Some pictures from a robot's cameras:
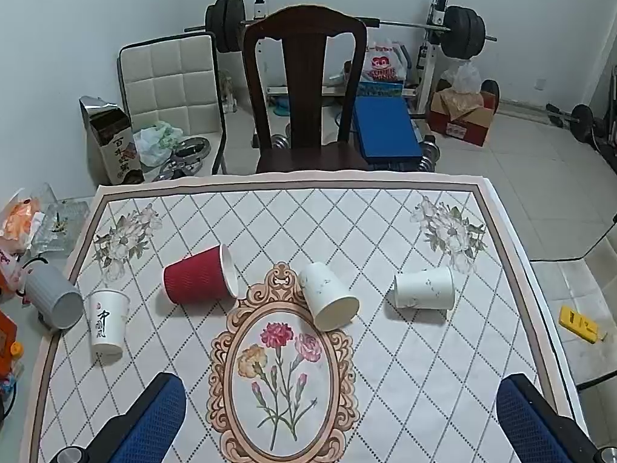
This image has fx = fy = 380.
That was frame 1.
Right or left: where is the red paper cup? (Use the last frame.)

left

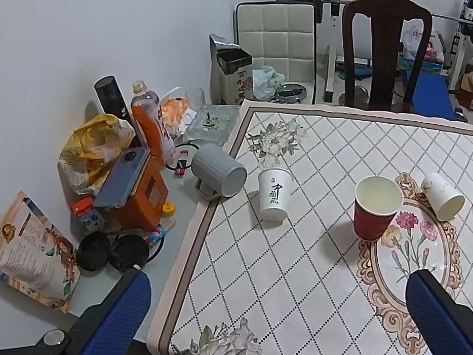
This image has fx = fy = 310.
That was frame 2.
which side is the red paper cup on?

right

